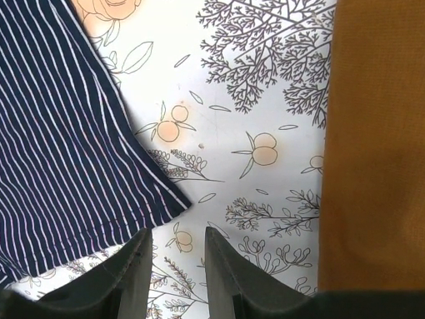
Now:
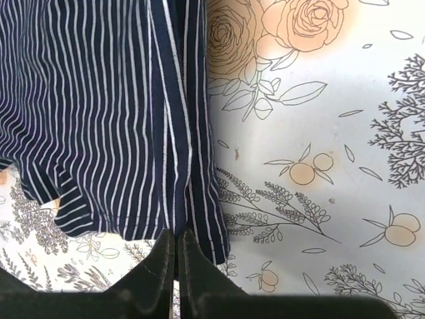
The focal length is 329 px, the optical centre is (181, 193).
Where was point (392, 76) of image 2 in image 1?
[198, 15]
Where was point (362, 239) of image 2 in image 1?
[239, 171]
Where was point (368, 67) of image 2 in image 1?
[178, 13]
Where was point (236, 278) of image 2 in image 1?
[158, 250]
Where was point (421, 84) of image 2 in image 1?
[223, 14]
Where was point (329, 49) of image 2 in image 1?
[141, 9]
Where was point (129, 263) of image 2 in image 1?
[68, 275]
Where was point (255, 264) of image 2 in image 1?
[168, 230]
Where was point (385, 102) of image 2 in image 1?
[203, 40]
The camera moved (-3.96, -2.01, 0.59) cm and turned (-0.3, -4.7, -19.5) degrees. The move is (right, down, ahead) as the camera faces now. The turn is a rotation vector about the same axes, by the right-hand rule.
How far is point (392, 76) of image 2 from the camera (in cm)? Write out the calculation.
Match in image 1: (198, 15)
Lens distortion: small
Corrected for the turn = (198, 15) rotated by (0.3, 4.7, 19.5) degrees = (285, 31)
Shift in x = 285 - 392 = -107 px
Pixels from centre = 285 - 181 = 104 px
Depth = (focal length * move right - pixels from centre * move ahead) / shift = (329 * (-3.96) - 104 * 0.59) / (-107) = (-1302.84 - 61.36) / (-107) = -1364.2 / (-107) = 12.7 cm
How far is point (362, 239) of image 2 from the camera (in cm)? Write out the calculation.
Match in image 1: (239, 171)
Lens distortion: small
Corrected for the turn = (239, 171) rotated by (0.3, 4.7, 19.5) degrees = (271, 194)
Shift in x = 271 - 362 = -91 px
Pixels from centre = 271 - 181 = 90 px
Depth = (focal length * move right - pixels from centre * move ahead) / shift = (329 * (-3.96) - 90 * 0.59) / (-91) = (-1302.84 - 53.1) / (-91) = -1355.94 / (-91) = 14.9 cm
